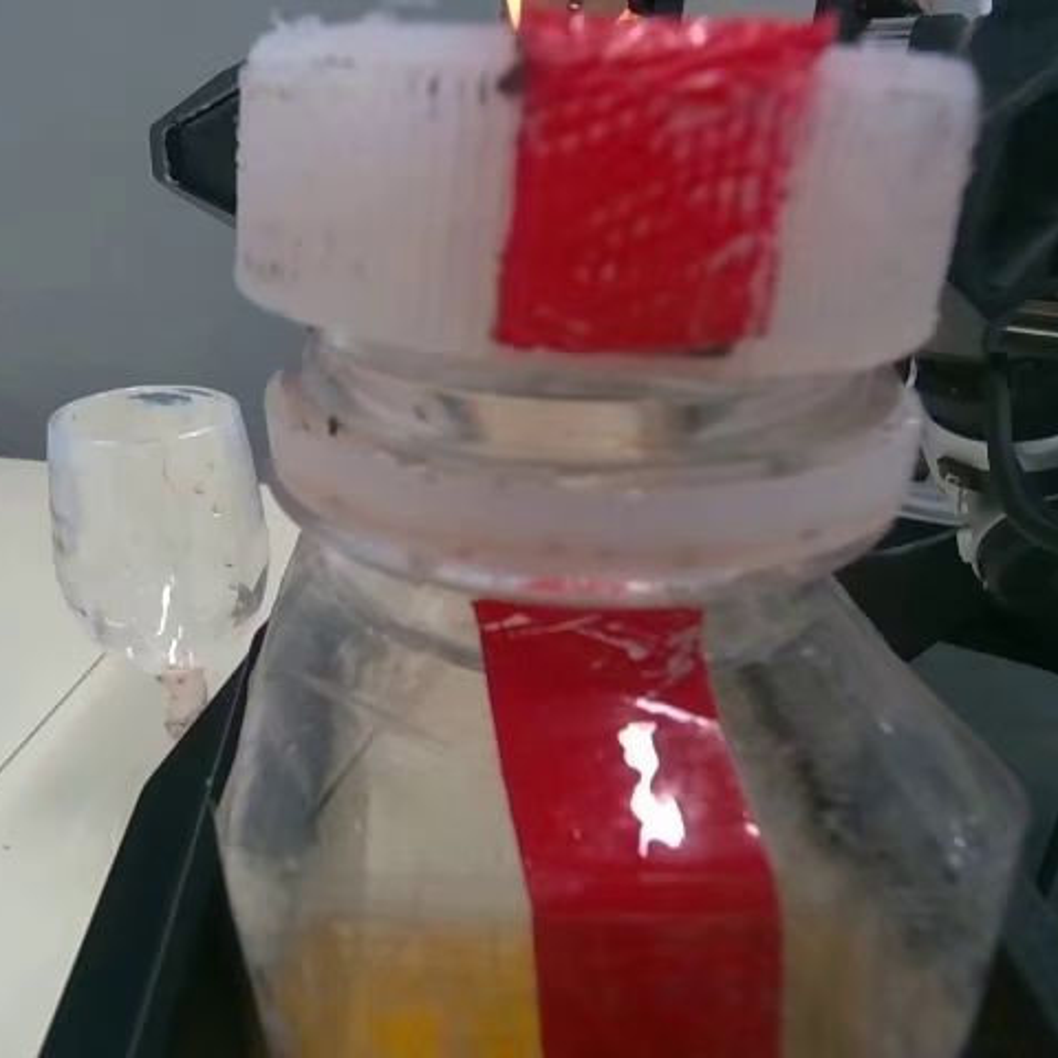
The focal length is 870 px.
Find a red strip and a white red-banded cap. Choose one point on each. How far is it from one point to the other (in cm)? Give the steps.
Red strip: at (660, 122), depth ≈ 5.8 cm
White red-banded cap: at (459, 188), depth ≈ 6.1 cm
Difference in the image plane ≈ 1.4 cm
Depth difference = 6.1 − 5.8 = 0.3 cm
Total distance = √(difference in the image plane² + depth difference²) = √(1.4² + 0.3²) = 1.4 cm
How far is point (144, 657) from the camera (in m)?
0.282
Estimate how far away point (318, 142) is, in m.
0.064
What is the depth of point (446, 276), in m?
0.064
